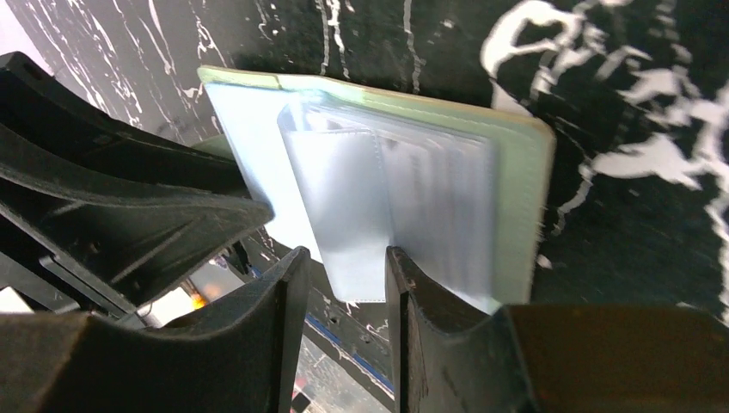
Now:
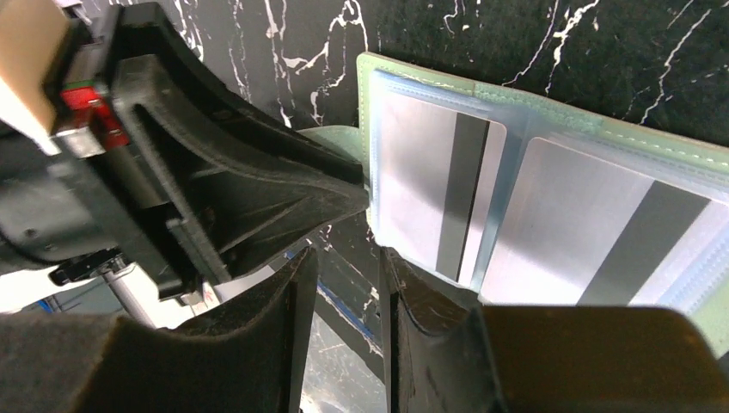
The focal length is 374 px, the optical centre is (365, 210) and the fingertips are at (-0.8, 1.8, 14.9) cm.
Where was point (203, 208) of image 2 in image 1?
[70, 243]
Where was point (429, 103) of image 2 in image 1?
[255, 103]
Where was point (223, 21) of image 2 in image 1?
[137, 67]
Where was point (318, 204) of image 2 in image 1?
[215, 223]
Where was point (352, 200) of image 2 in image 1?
[250, 214]
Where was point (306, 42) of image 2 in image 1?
[190, 72]
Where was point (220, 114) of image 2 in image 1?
[100, 140]
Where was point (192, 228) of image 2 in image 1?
[67, 263]
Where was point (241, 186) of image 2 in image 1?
[125, 216]
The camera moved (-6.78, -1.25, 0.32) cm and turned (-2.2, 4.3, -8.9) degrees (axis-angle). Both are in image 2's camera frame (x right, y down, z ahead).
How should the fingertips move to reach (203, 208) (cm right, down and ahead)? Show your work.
In image 1: (70, 243)
Lens distortion: small
Corrected for the turn = (70, 243) rotated by (2.2, -4.3, 8.9) degrees = (21, 179)
Parallax in x = 21 − 203 = -182 px
Pixels from centre = 21 − 365 = -344 px
Depth = (focal length × move right − pixels from centre × move ahead) / parallax = (374 × (-6.78) − (-344) × 0.32) / (-182) = (-2535.72 − (-110.08)) / (-182) = -2425.64 / (-182) = 13.3 cm
Right of the camera = (x − centre x) × depth / focal length = (203 − 365) × 13.3 / 374 = -5.8 cm
Down from the camera = (y − centre y) × depth / focal length = (208 − 210) × 13.3 / 374 = -0.1 cm
From the fingertips = (right, down, depth) − fingertips = (-5.8, -0.1, 13.3) − (-0.8, 1.8, 14.9) = (-5.0, -1.9, -1.6) cm
Between the fingers? no
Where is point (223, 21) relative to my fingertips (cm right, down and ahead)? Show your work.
In image 1: (137, 67)
Lens distortion: small
Corrected for the turn = (137, 67) rotated by (2.2, -4.3, 8.9) degrees = (120, 4)
Parallax in x = 120 − 223 = -103 px
Pixels from centre = 120 − 365 = -245 px
Depth = (focal length × move right − pixels from centre × move ahead) / parallax = (374 × (-6.78) − (-245) × 0.32) / (-103) = (-2535.72 − (-78.4)) / (-103) = -2457.32 / (-103) = 23.9 cm
Right of the camera ≈ -9.2 cm
Down from the camera ≈ -12.2 cm
From the fingertips = (right, down, depth) − fingertips = (-9.2, -12.2, 23.9) − (-0.8, 1.8, 14.9) = (-8.4, -14.0, 9.0) cm
Between the fingers? no
